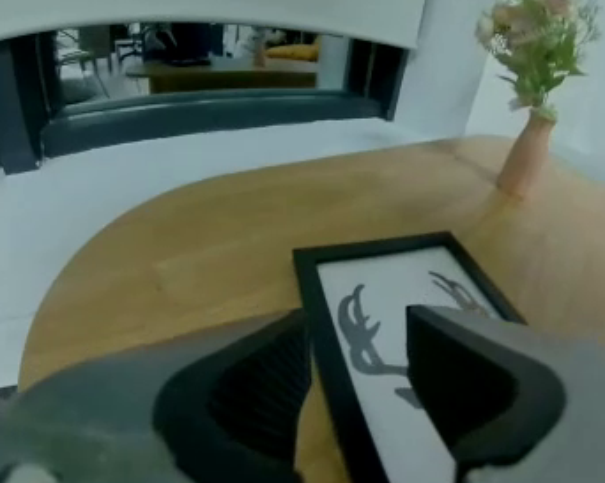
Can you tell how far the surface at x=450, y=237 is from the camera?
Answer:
That's 236 mm.
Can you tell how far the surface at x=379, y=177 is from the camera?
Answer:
That's 344 mm.
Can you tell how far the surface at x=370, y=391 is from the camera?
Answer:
That's 150 mm.
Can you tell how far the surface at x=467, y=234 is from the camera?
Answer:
That's 260 mm.
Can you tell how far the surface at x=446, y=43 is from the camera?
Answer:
That's 477 mm.
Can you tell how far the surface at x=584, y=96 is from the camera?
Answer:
That's 735 mm.
